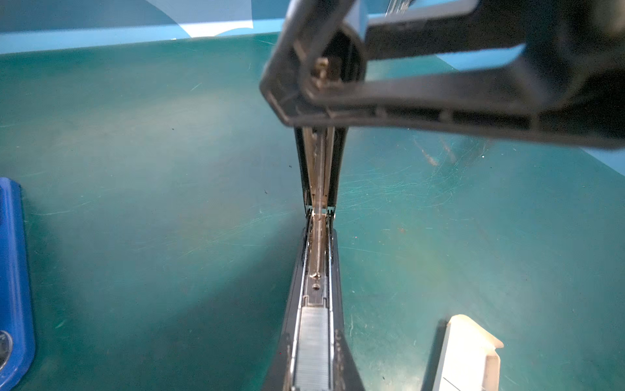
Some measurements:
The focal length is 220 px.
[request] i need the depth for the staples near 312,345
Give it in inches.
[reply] ~2.9 inches.
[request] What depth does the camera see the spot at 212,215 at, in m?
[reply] ~0.194 meters.
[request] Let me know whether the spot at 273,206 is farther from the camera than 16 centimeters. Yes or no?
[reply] Yes.
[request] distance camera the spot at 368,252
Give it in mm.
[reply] ~204 millimeters.
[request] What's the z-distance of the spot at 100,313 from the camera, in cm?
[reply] ~14.3 centimeters.
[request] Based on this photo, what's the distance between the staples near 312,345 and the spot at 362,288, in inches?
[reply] ~4.8 inches.
